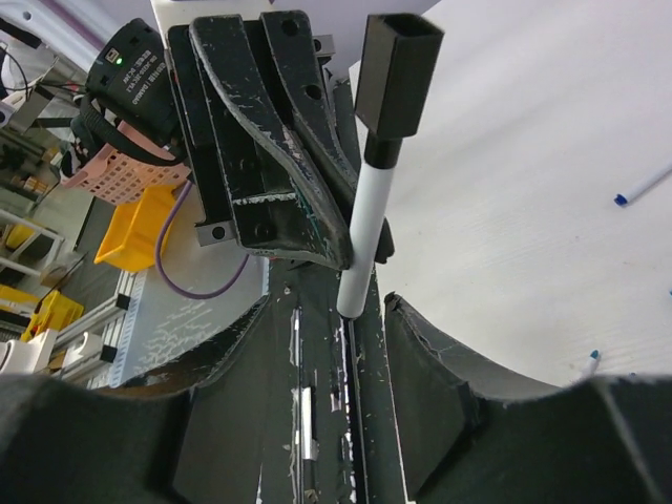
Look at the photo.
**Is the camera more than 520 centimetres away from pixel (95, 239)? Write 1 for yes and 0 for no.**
0

